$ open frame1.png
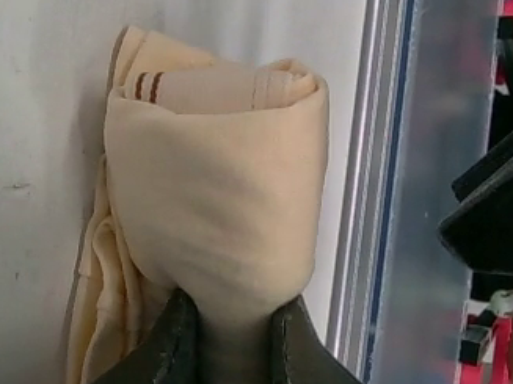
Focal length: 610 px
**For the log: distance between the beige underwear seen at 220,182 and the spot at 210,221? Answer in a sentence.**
In the real scene, the beige underwear seen at 220,182 and the spot at 210,221 are separated by 0.9 centimetres, point to point.

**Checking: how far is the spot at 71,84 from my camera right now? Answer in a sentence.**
The distance from the camera to the spot at 71,84 is 13.2 centimetres.

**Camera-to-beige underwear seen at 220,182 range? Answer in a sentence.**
From where the picture was taken, the beige underwear seen at 220,182 is about 12.2 centimetres away.

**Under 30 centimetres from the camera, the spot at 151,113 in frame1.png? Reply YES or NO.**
YES

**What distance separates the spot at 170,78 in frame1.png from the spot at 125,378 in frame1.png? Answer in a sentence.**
In the real scene, the spot at 170,78 in frame1.png and the spot at 125,378 in frame1.png are separated by 6.8 centimetres, point to point.

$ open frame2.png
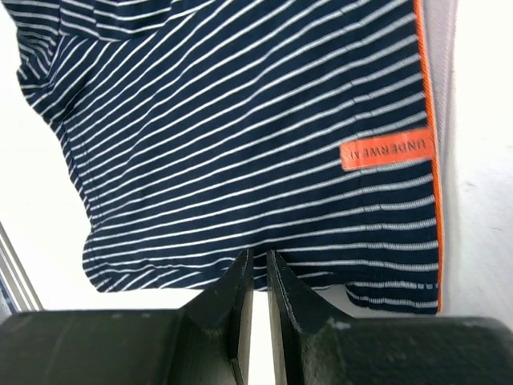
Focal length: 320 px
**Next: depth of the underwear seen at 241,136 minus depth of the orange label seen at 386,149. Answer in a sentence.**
How much farther the underwear seen at 241,136 is than the orange label seen at 386,149 from the camera: 3.1 centimetres.

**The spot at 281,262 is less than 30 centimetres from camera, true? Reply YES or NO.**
YES

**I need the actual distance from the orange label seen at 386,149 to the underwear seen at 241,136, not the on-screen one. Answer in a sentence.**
The segment joining the orange label seen at 386,149 and the underwear seen at 241,136 has a length of 6.2 centimetres.

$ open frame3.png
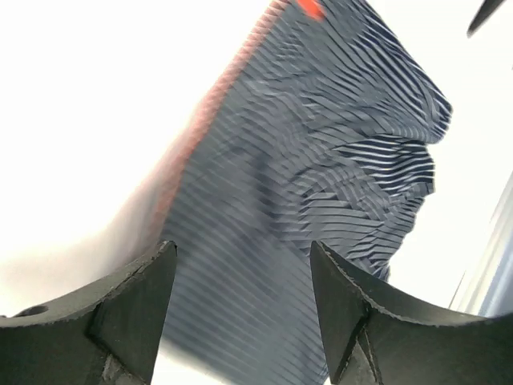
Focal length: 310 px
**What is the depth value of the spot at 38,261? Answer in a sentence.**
The camera is separated from the spot at 38,261 by 17.1 centimetres.

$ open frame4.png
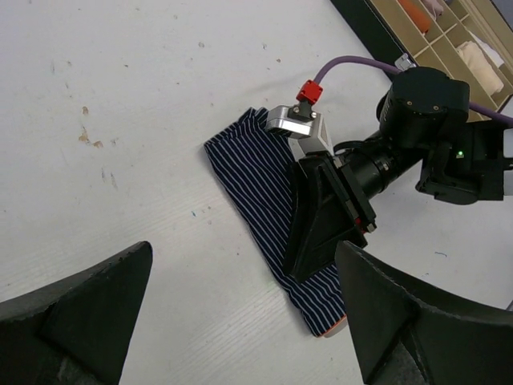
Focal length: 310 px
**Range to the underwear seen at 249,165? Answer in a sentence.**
The estimated depth of the underwear seen at 249,165 from the camera is 36.3 centimetres.

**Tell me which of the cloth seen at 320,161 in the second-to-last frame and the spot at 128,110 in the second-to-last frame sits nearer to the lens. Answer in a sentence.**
Between the spot at 128,110 in the second-to-last frame and the cloth seen at 320,161 in the second-to-last frame, the nearer to the camera turns out to be the spot at 128,110 in the second-to-last frame.

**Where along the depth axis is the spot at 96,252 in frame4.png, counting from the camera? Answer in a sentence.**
The distance from the camera to the spot at 96,252 in frame4.png is 28.8 centimetres.

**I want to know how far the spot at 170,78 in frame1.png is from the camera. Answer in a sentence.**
Relative to the camera, the spot at 170,78 in frame1.png sits at a depth of 13.4 centimetres.

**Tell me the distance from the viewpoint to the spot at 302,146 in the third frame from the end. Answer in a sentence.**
The z-distance from the camera to the spot at 302,146 in the third frame from the end is 12.5 centimetres.

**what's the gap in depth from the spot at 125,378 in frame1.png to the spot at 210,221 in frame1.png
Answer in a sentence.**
Relative to the camera, the spot at 210,221 in frame1.png is deeper than the spot at 125,378 in frame1.png by 3.3 centimetres.

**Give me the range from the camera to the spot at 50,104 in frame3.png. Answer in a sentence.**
The camera sees the spot at 50,104 in frame3.png at a depth of 16.8 centimetres.

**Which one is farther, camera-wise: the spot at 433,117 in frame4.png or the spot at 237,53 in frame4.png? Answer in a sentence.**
Of the spot at 433,117 in frame4.png and the spot at 237,53 in frame4.png, the camera is farther from the spot at 237,53 in frame4.png.

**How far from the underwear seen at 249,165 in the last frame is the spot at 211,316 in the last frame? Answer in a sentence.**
A string stretched from the spot at 211,316 in the last frame to the underwear seen at 249,165 in the last frame would measure 16.8 centimetres.

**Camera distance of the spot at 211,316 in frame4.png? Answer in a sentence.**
The range from the camera to the spot at 211,316 in frame4.png is 31.4 centimetres.

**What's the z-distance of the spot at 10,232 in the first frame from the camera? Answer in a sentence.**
The range from the camera to the spot at 10,232 in the first frame is 12.1 centimetres.

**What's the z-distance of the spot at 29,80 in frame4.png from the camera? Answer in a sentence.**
The camera's distance to the spot at 29,80 in frame4.png comes out to 30.3 centimetres.

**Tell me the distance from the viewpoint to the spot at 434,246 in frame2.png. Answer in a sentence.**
From where the picture was taken, the spot at 434,246 in frame2.png is about 10.7 centimetres away.

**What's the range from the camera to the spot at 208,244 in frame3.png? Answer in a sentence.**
Relative to the camera, the spot at 208,244 in frame3.png sits at a depth of 21.8 centimetres.

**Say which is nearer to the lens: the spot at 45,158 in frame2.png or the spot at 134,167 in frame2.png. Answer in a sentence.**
From the camera's viewpoint, the closer of the spot at 45,158 in frame2.png and the spot at 134,167 in frame2.png is the spot at 134,167 in frame2.png.

